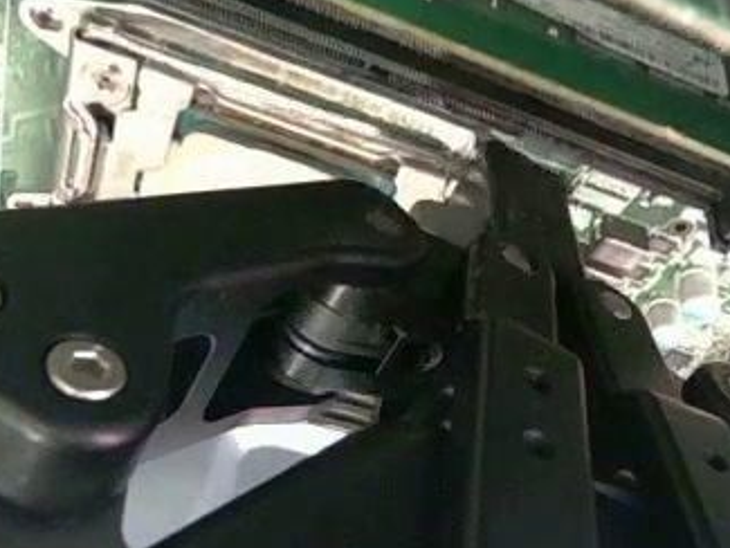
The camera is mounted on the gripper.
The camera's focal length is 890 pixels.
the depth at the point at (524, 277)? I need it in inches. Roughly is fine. roughly 5 in
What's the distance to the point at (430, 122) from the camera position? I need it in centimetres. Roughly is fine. roughly 16 cm
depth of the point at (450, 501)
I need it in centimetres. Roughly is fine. roughly 8 cm
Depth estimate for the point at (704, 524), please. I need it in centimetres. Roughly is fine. roughly 8 cm
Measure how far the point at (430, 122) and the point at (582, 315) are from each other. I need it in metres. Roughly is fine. roughly 0.06 m
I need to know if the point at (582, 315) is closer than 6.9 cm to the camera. no
